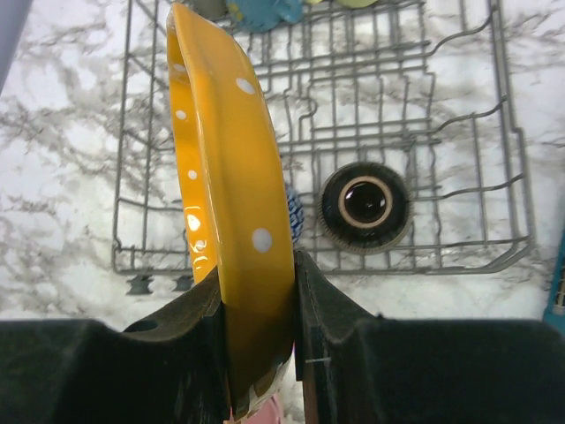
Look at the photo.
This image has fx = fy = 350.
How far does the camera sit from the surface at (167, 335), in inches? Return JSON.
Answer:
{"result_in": 2.5}
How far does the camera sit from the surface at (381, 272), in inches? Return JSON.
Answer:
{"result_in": 16.5}
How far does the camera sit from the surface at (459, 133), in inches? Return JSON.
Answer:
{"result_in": 16.5}
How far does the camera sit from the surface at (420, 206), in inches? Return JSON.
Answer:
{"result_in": 16.5}
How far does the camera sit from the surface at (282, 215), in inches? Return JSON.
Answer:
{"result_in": 4.1}
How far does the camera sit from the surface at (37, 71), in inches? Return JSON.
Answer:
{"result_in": 22.7}
